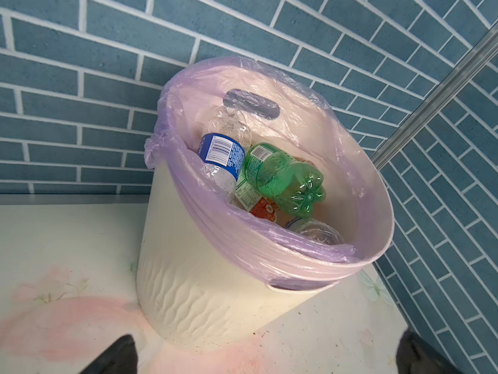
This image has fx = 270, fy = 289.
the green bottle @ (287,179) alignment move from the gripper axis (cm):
right by 3.2; down by 5.4
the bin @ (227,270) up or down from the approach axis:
down
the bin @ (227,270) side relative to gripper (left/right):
left
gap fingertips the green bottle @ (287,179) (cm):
25.8
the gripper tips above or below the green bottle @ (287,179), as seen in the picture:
below
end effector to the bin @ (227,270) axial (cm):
10.4
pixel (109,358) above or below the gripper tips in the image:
below
